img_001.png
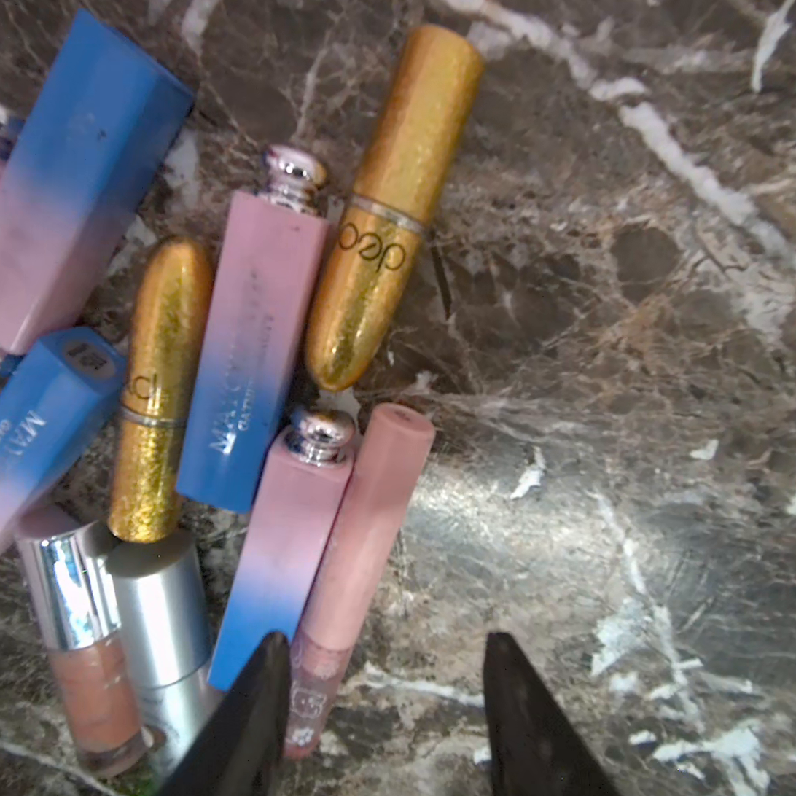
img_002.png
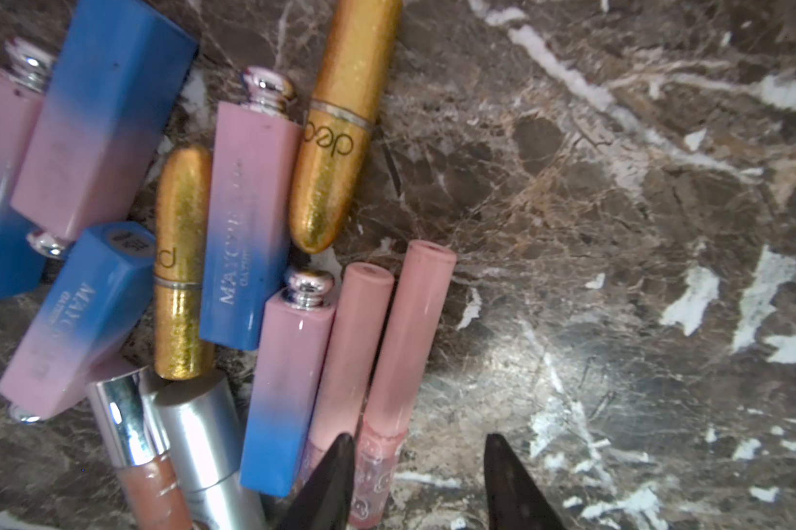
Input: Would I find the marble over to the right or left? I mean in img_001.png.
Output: right
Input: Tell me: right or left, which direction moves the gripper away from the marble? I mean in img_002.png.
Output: left
